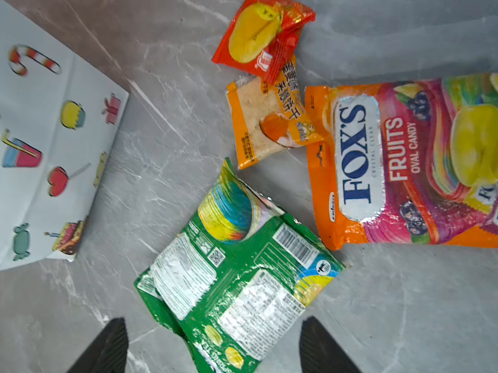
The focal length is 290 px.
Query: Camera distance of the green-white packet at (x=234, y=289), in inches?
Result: 9.6in
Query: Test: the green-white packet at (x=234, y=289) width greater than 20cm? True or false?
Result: False
